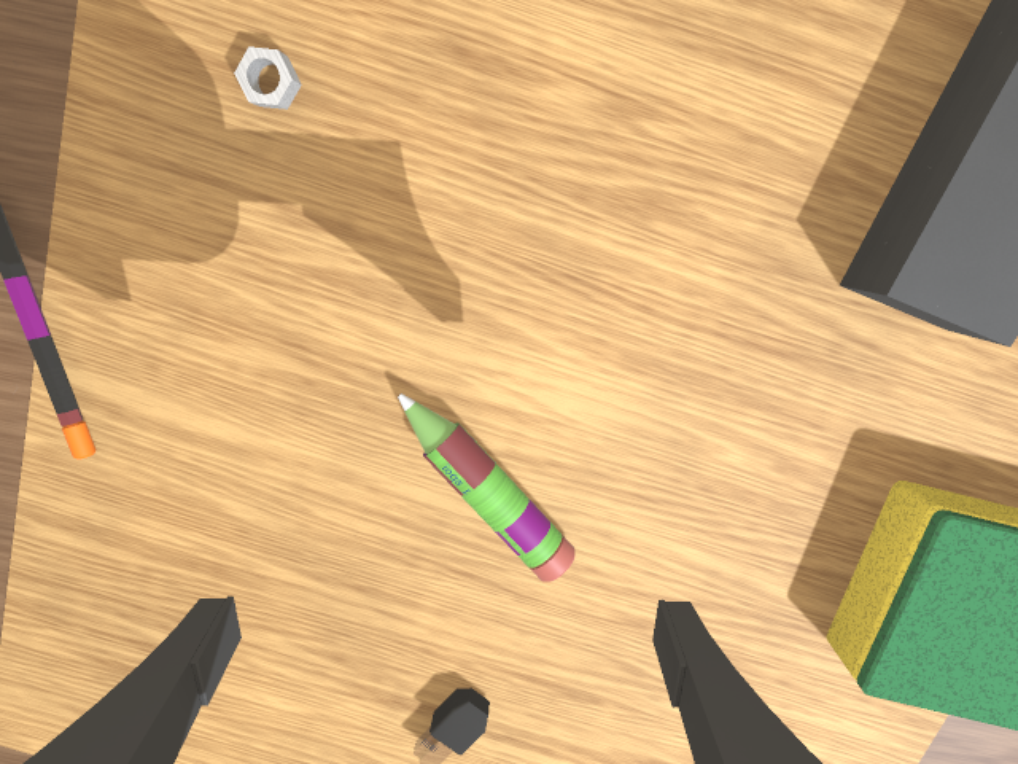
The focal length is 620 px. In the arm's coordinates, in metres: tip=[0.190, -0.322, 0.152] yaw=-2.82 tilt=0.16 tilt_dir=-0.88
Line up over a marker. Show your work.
Marker: at (490, 492)
Where the gripper would land: (477, 485)
Error right in the image: about 0.004 m
Error up in the image: about -0.003 m
Image right, in the arm's axes = (cos(yaw), sin(yaw)) = (cos(-2.82), sin(-2.82)) = (-0.949, -0.316)
Image up, in the arm's axes = (-sin(yaw), cos(yaw)) = (0.316, -0.949)
Move = error right * image right + error up * image up = 0.004 * (-0.949, -0.316) + (-0.003) * (0.316, -0.949) = (-0.005, 0.002) m
Goal = tip + move = (0.190, -0.322) + (-0.005, 0.002) = (0.185, -0.320) m
Distance to move = sqrt((-0.005)^2 + 0.002^2) = 0.005 m
Lined up before the move (within 0.02 m)? 0.005 < 0.02, so yes
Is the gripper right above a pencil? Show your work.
Pencil: at (42, 344)
Where the gripper would land: (477, 485)
Error right in the image: about -0.158 m
Error up in the image: about 0.043 m
Image right, in the arm's axes = (cos(yaw), sin(yaw)) = (cos(-2.82), sin(-2.82)) = (-0.949, -0.316)
Image up, in the arm's axes = (-sin(yaw), cos(yaw)) = (0.316, -0.949)
Move = error right * image right + error up * image up = -0.158 * (-0.949, -0.316) + 0.043 * (0.316, -0.949) = (0.164, 0.009) m
Goal = tip + move = (0.190, -0.322) + (0.164, 0.009) = (0.354, -0.313) m
Distance to move = sqrt(0.164^2 + 0.009^2) = 0.164 m
Lined up (within 0.02 m)? 0.164 >= 0.02, so no
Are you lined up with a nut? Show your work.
Nut: at (253, 70)
Where the gripper would land: (477, 485)
Error right in the image: about -0.075 m
Error up in the image: about 0.136 m
Image right, in the arm's axes = (cos(yaw), sin(yaw)) = (cos(-2.82), sin(-2.82)) = (-0.949, -0.316)
Image up, in the arm's axes = (-sin(yaw), cos(yaw)) = (0.316, -0.949)
Move = error right * image right + error up * image up = -0.075 * (-0.949, -0.316) + 0.136 * (0.316, -0.949) = (0.114, -0.105) m
Goal = tip + move = (0.190, -0.322) + (0.114, -0.105) = (0.304, -0.427) m
Distance to move = sqrt(0.114^2 + (-0.105)^2) = 0.155 m
Lined up (within 0.02 m)? 0.155 >= 0.02, so no
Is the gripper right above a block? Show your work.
Block: at (956, 201)
Where the gripper would land: (477, 485)
Error right in the image: about 0.137 m
Error up in the image: about 0.099 m
Image right, in the arm's axes = (cos(yaw), sin(yaw)) = (cos(-2.82), sin(-2.82)) = (-0.949, -0.316)
Image up, in the arm's axes = (-sin(yaw), cos(yaw)) = (0.316, -0.949)
Move = error right * image right + error up * image up = 0.137 * (-0.949, -0.316) + 0.099 * (0.316, -0.949) = (-0.099, -0.137) m
Goal = tip + move = (0.190, -0.322) + (-0.099, -0.137) = (0.091, -0.459) m
Distance to move = sqrt((-0.099)^2 + (-0.137)^2) = 0.169 m
Lined up (within 0.02 m)? 0.169 >= 0.02, so no
